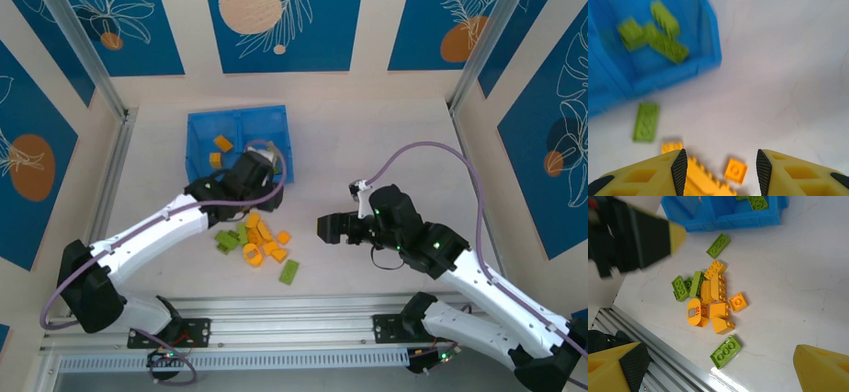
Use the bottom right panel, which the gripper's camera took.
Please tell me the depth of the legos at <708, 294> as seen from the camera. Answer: About 352 millimetres from the camera.
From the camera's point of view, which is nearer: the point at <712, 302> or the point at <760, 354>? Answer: The point at <760, 354>.
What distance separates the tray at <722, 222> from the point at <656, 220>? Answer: Best guess: 244 millimetres.
